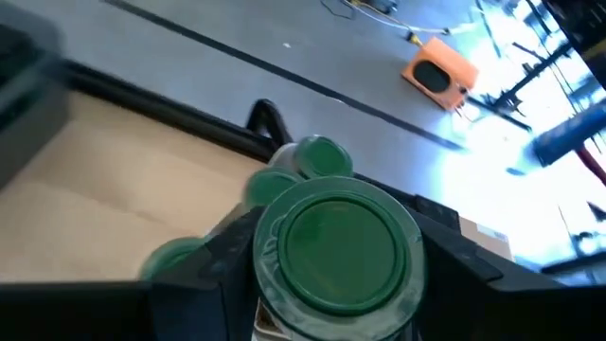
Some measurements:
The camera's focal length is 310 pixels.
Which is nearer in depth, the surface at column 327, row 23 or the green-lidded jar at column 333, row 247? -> The green-lidded jar at column 333, row 247, it seems.
